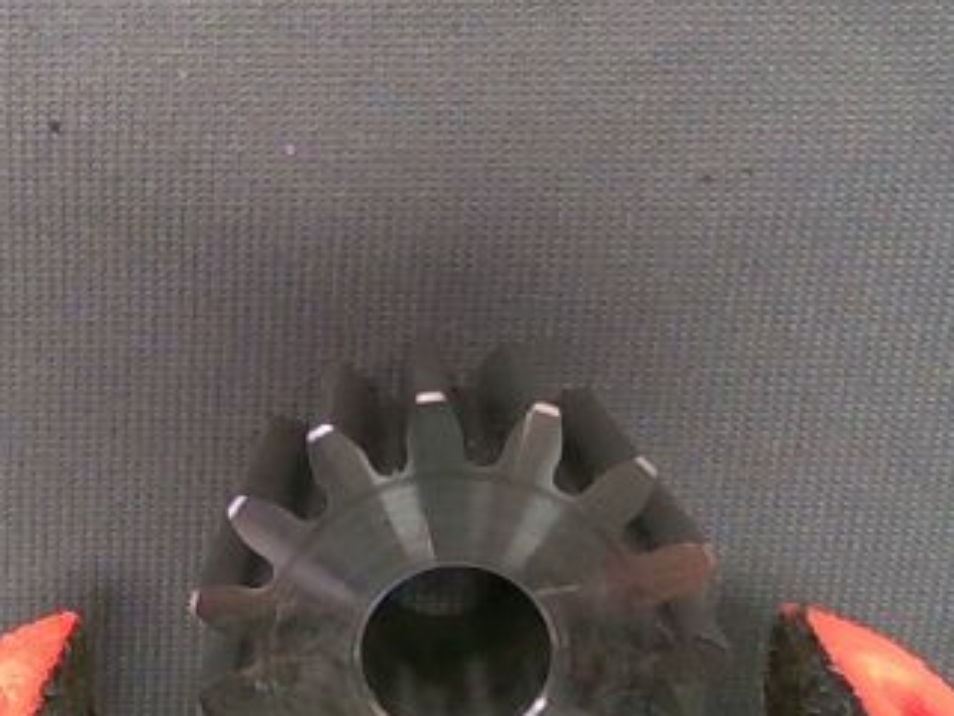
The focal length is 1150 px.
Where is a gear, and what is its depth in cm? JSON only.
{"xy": [456, 589], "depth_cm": 10.2}
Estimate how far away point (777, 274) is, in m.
0.107
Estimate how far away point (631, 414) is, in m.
0.110
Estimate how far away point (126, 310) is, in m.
0.109
